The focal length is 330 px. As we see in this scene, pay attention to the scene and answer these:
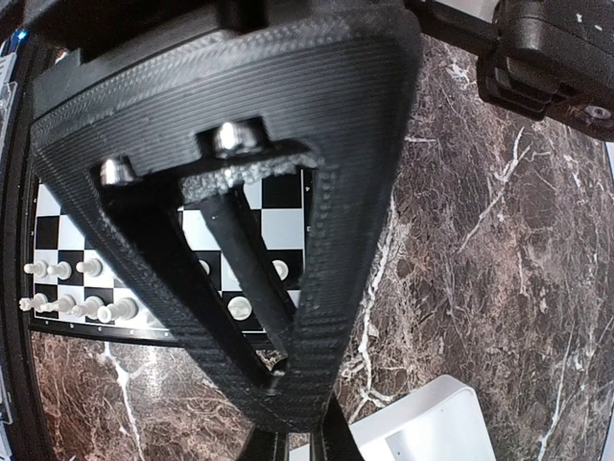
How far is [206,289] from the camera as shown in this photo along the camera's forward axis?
0.208 ft

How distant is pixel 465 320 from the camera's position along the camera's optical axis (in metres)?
0.269

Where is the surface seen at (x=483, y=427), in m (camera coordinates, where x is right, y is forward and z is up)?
(0.160, 0.218, -0.170)

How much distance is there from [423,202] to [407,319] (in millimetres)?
104

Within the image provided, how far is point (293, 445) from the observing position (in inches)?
9.85

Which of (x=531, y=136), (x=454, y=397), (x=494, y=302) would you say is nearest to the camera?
(x=454, y=397)

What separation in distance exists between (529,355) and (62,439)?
497mm

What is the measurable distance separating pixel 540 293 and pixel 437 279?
5.15 inches

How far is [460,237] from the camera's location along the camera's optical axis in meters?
0.277

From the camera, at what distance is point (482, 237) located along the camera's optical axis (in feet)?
0.911

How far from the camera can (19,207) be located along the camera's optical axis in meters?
0.260

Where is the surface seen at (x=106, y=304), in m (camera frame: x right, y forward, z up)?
(-0.162, 0.240, -0.062)

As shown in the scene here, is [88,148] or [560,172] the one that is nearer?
[88,148]

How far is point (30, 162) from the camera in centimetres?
26.6

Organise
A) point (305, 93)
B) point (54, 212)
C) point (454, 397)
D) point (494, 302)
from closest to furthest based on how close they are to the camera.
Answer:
point (305, 93), point (454, 397), point (54, 212), point (494, 302)

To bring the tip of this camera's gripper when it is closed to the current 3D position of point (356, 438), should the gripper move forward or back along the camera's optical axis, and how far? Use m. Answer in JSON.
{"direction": "forward", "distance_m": 0.135}

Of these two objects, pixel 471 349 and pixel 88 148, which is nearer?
pixel 88 148

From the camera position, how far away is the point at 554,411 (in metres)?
0.261

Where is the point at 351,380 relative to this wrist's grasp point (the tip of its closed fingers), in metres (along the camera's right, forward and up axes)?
(0.045, 0.165, -0.076)

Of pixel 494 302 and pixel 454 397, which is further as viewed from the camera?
pixel 494 302

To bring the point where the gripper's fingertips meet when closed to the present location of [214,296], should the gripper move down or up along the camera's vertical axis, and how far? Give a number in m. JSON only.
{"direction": "up", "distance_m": 0.039}

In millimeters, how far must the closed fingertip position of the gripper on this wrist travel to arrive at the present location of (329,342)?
51

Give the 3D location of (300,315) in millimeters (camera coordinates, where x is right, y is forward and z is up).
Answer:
(0, 53, -14)

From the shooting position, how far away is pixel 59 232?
24.4 cm

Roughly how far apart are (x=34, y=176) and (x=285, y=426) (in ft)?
1.084

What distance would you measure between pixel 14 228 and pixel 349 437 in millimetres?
369

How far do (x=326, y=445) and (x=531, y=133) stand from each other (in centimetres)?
37.9
